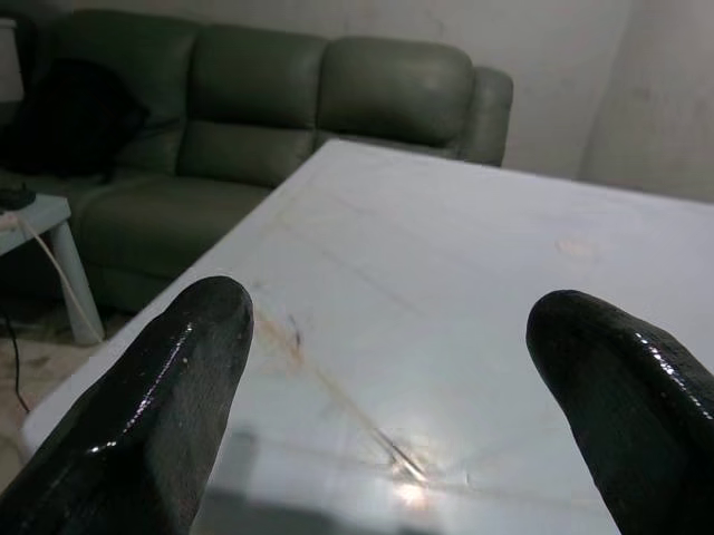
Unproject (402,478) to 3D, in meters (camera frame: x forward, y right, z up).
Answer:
(0.240, 0.022, -0.111)

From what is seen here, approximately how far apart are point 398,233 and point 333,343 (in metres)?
0.231

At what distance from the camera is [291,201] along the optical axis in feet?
1.957

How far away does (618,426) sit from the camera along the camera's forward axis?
0.074 metres

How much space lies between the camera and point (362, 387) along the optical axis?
0.297 metres

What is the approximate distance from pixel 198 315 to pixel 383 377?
0.241m

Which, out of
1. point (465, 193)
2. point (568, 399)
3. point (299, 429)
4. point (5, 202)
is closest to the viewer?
point (568, 399)

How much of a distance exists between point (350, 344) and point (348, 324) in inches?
1.03

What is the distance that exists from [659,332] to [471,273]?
391 mm

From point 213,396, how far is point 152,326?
16mm

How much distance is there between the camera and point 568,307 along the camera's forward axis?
0.303ft

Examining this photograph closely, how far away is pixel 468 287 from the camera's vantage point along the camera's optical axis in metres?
0.436

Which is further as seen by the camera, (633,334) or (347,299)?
(347,299)

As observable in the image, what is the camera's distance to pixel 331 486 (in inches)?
9.12

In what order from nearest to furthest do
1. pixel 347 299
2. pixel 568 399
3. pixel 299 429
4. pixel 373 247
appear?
pixel 568 399 < pixel 299 429 < pixel 347 299 < pixel 373 247

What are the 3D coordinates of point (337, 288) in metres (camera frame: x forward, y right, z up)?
(0.405, -0.020, -0.017)

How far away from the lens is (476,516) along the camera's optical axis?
0.226m

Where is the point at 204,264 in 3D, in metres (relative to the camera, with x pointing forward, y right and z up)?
(0.415, -0.143, 0.004)

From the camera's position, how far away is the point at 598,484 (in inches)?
3.14

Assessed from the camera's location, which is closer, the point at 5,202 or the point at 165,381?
the point at 165,381

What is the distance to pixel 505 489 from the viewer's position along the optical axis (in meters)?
0.241

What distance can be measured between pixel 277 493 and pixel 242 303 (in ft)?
0.548

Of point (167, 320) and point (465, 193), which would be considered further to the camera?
point (465, 193)
